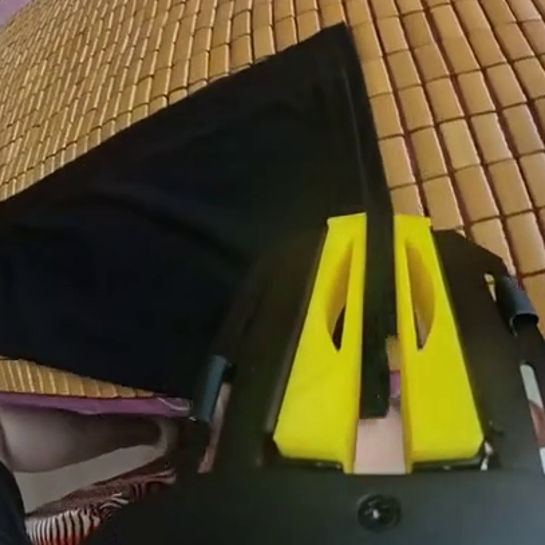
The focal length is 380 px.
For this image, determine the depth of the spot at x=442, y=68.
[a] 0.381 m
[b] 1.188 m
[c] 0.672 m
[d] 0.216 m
d

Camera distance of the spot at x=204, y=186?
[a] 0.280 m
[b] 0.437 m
a

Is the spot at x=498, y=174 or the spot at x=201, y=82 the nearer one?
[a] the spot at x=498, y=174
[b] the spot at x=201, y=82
a

